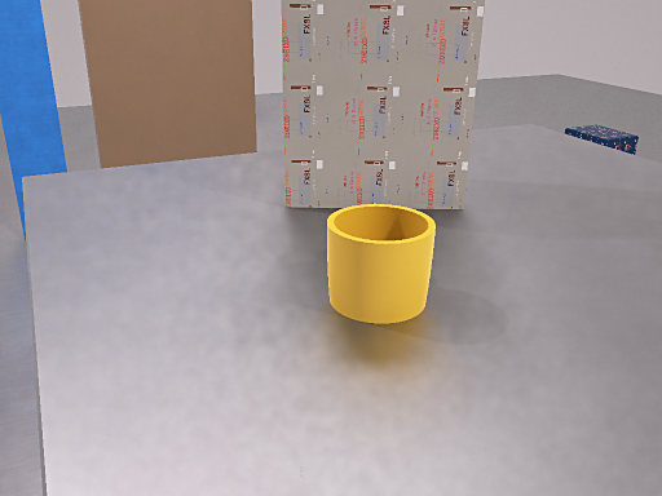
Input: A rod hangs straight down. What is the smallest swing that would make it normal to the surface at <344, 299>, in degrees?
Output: 86°
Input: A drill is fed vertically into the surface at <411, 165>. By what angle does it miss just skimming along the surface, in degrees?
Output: 0°
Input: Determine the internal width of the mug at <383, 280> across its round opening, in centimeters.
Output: 7cm
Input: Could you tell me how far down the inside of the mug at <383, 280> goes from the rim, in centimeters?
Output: 6cm
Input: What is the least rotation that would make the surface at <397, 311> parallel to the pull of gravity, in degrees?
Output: 4°
